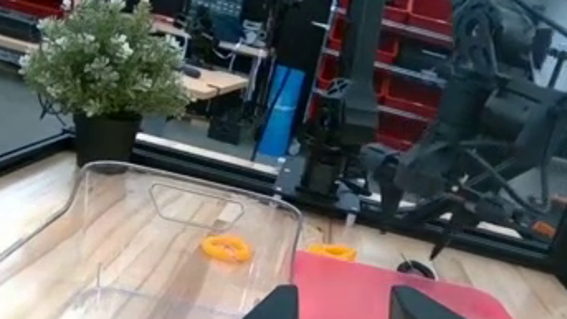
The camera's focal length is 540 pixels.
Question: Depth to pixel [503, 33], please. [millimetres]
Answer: ~540 millimetres

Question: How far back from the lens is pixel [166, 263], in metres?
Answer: ~0.514 metres

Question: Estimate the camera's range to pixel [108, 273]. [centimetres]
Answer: ~46.9 centimetres

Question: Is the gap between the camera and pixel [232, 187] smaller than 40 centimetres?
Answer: no

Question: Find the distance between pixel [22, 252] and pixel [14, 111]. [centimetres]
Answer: ~355.5 centimetres

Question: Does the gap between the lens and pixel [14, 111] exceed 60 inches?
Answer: yes

